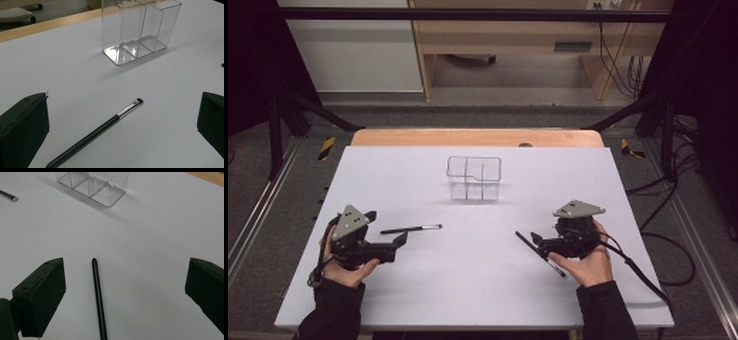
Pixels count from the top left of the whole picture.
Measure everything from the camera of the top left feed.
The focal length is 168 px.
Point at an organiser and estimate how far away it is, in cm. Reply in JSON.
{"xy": [139, 27], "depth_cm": 26.1}
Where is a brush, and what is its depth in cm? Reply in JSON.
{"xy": [94, 134], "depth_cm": 20.2}
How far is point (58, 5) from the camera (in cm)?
208.7
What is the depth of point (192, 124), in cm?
21.7
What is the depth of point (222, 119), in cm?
7.5
